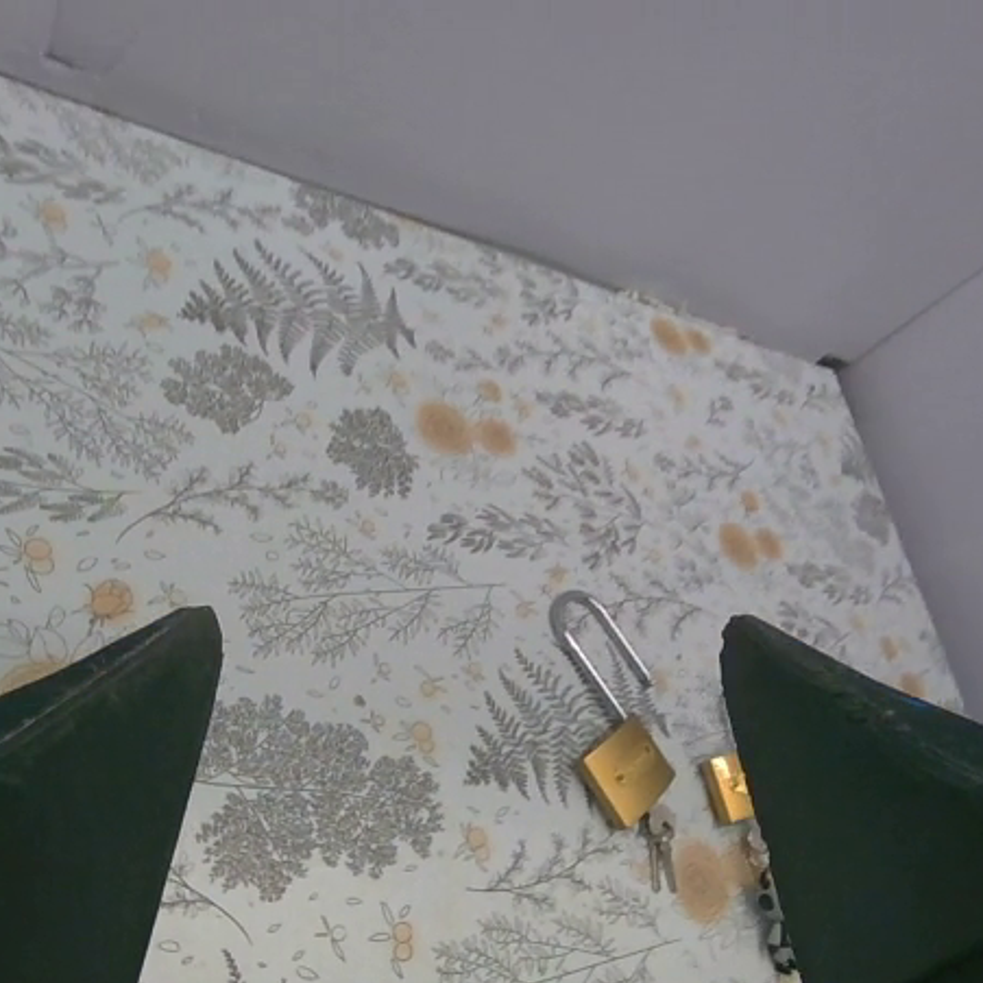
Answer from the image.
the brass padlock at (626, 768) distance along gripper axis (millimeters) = 124
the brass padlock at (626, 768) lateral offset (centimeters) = right 8.6
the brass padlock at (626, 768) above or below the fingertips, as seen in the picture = below
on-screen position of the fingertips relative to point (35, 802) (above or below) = above
